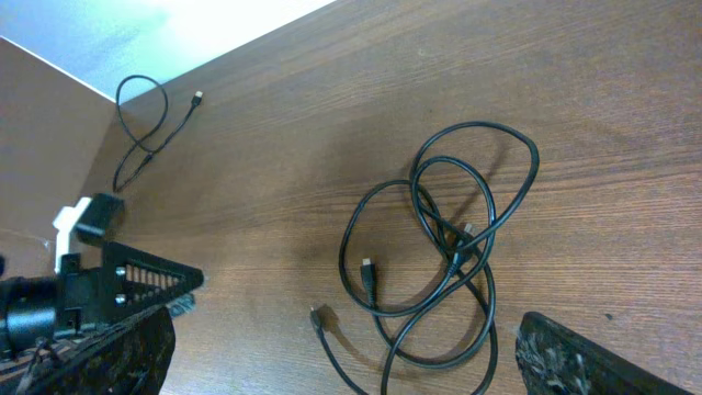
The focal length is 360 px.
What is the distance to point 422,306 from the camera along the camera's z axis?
339 millimetres

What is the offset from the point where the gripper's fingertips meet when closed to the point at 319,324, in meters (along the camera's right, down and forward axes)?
(-0.031, 0.105, 0.295)

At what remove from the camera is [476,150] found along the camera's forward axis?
37.7cm

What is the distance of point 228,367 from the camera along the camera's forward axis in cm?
43.6

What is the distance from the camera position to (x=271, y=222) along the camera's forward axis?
19.54 inches

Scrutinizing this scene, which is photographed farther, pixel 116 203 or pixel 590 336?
pixel 116 203

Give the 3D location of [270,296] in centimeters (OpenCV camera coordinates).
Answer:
(-9.7, 12.6, 44.5)

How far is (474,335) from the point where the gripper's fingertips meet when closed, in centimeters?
25.7

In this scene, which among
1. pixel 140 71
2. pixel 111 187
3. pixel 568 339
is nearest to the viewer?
pixel 568 339

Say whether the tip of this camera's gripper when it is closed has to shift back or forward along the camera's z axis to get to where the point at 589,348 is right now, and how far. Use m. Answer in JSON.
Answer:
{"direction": "back", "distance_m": 0.024}

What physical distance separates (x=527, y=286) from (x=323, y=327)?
21.1 cm

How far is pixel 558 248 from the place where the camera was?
30.2 centimetres

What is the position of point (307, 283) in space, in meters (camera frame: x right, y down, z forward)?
(-0.048, 0.104, 0.424)

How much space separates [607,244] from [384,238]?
201mm

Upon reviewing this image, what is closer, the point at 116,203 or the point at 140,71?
the point at 116,203

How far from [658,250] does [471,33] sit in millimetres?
314

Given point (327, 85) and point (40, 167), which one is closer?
point (327, 85)

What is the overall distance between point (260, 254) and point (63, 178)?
0.726 meters

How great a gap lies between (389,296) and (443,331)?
63 millimetres

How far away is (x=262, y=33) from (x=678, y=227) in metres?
0.719

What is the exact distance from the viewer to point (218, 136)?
661 mm

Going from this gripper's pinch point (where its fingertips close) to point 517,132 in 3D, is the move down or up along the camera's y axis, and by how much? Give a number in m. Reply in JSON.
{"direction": "up", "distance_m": 0.100}

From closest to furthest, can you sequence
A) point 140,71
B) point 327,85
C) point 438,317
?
point 438,317, point 327,85, point 140,71

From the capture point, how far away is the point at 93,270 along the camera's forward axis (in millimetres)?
263

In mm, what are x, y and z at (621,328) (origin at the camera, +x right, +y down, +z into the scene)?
(202, 98, 260)

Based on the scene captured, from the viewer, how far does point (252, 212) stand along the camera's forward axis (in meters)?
0.526

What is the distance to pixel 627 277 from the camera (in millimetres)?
270
